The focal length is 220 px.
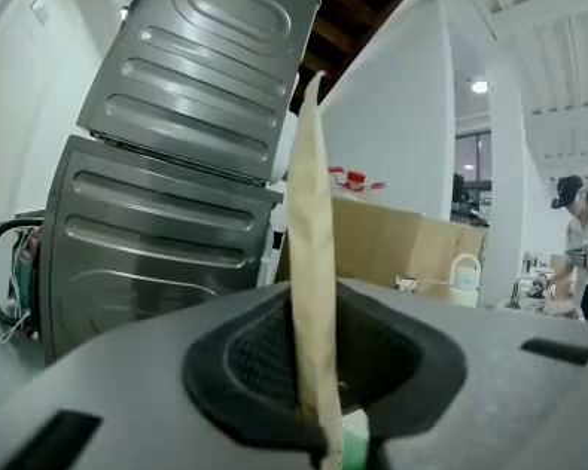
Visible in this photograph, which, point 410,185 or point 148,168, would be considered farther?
point 410,185

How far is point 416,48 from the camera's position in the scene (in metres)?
0.99

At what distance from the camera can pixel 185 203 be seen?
47.8 cm

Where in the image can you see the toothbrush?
(311, 229)

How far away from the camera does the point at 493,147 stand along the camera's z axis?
4.128 ft

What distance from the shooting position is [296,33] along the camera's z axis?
0.49 meters

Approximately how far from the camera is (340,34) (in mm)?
1218

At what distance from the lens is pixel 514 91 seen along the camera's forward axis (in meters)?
1.03

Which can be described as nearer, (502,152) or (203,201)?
(203,201)

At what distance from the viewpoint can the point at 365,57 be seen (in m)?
1.44

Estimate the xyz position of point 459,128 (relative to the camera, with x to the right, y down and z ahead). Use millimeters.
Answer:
(3081, -1829, 3181)

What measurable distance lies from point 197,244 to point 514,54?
8.537 feet

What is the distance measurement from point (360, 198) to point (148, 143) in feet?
2.00

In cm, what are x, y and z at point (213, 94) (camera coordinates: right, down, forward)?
(-19.8, -31.7, 44.5)

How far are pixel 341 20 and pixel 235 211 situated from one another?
1648mm

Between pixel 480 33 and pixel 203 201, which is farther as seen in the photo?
pixel 480 33

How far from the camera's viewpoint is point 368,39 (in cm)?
118.6

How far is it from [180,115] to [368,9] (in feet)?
5.45
